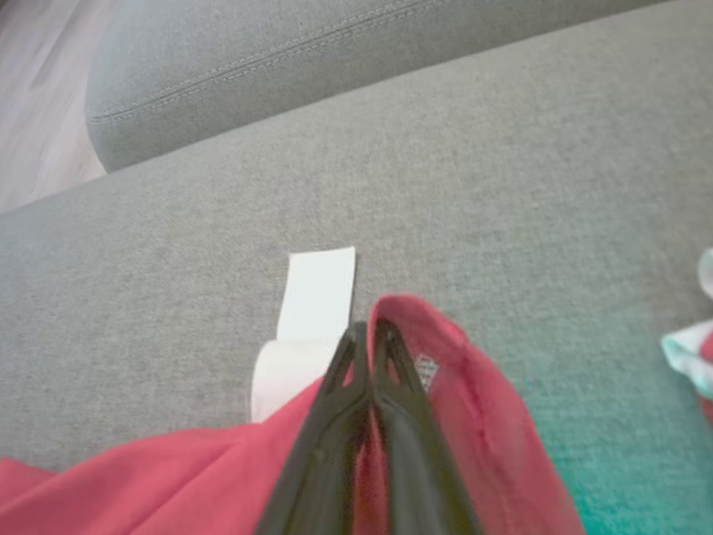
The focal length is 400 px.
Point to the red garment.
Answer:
(463,383)

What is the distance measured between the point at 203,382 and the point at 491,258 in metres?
0.102

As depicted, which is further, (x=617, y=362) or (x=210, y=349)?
(x=210, y=349)

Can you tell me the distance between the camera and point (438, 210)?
0.140 meters

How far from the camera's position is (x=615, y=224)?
116 millimetres

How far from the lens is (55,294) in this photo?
18.7 centimetres

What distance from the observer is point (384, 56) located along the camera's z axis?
0.295m

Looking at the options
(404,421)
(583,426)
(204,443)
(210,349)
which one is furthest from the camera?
(210,349)

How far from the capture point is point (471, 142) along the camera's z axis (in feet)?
0.504

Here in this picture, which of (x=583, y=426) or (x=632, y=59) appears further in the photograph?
(x=632, y=59)

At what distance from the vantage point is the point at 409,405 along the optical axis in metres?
0.075

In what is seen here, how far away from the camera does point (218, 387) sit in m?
0.129

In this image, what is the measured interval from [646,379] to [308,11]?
0.314 meters

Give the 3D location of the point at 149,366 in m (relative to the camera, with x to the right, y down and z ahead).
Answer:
(-0.075, 0.036, 0.143)

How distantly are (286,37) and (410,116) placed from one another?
0.594ft

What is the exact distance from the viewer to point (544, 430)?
0.307 ft

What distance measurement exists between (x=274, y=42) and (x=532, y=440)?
12.49 inches

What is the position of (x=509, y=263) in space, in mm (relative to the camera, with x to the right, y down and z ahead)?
(46, -1, 120)
